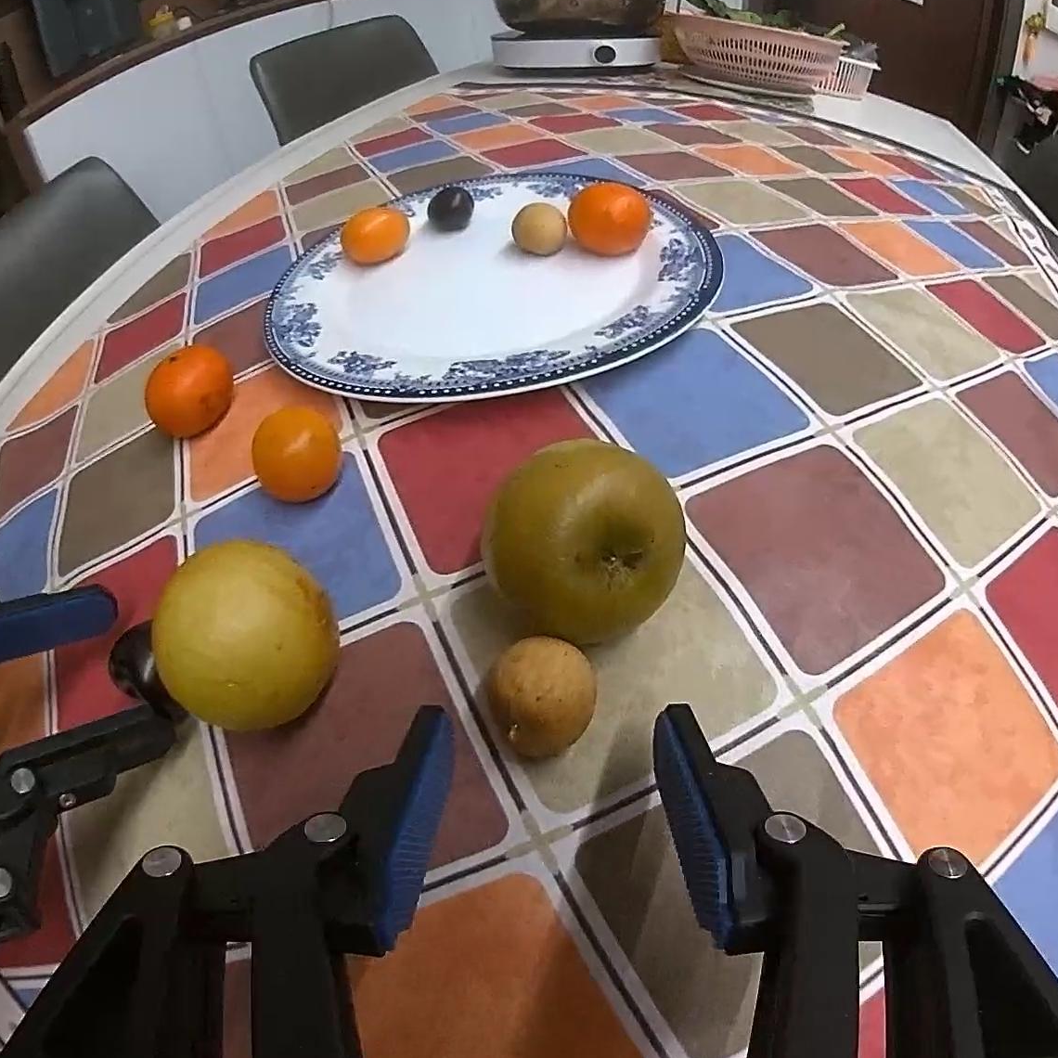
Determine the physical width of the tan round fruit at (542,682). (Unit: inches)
1 inch
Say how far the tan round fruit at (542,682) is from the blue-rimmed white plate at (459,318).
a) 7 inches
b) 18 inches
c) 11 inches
a) 7 inches
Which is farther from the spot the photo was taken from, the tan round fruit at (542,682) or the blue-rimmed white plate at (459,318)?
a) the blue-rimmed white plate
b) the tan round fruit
a) the blue-rimmed white plate
